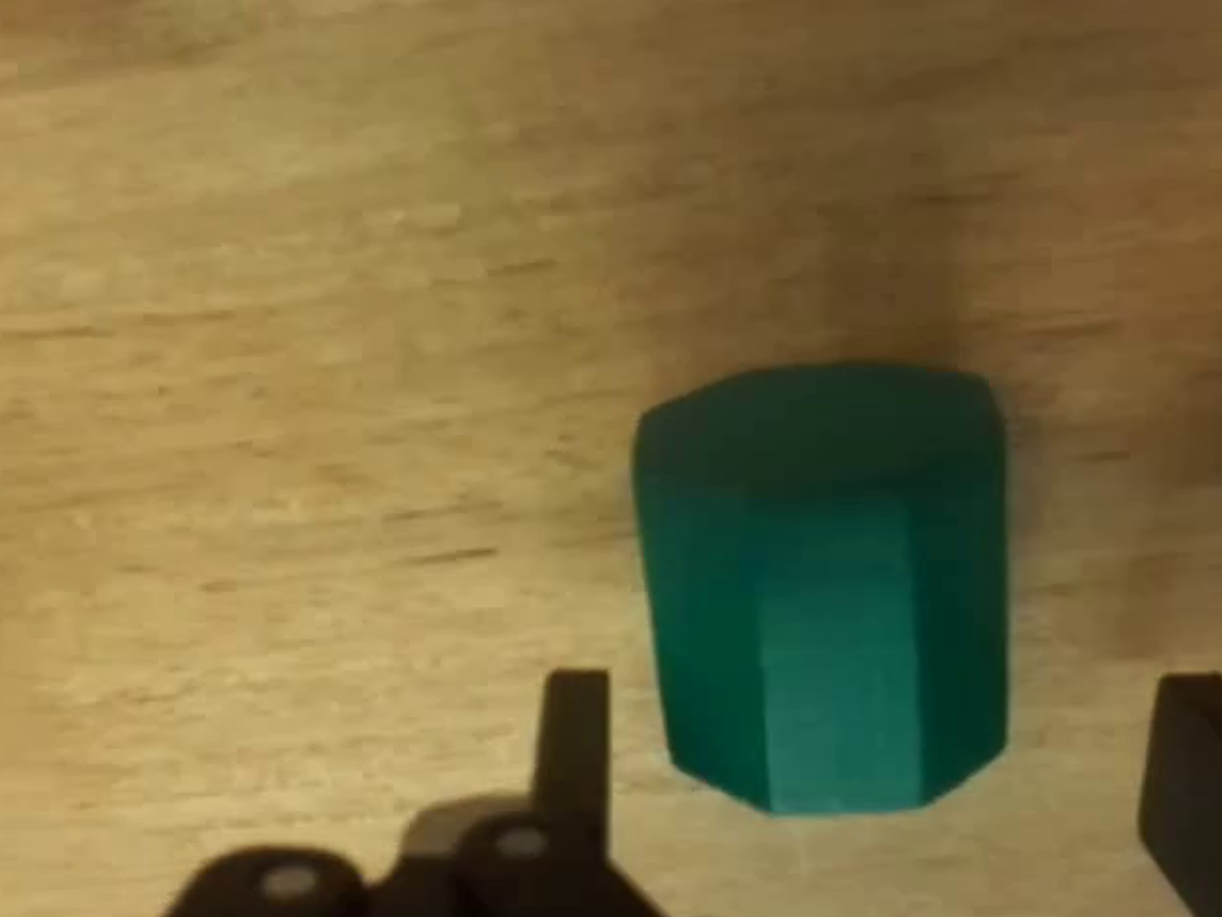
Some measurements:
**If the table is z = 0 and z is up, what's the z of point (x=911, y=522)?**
3.6 centimeters.

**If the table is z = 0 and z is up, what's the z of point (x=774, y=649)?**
3.8 centimeters.

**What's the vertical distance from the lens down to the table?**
16.3 centimeters.

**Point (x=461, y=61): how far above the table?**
0.0 centimeters.

